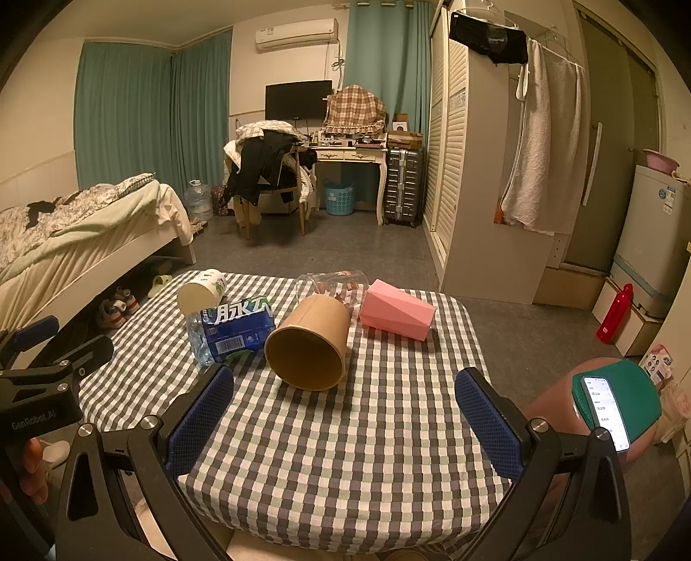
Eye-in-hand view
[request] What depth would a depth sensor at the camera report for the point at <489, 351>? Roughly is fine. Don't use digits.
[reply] one hundred five centimetres
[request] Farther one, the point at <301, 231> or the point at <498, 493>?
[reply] the point at <301, 231>
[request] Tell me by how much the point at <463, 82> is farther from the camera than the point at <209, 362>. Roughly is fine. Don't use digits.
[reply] eighty centimetres
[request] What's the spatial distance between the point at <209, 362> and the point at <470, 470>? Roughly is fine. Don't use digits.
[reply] thirty-two centimetres
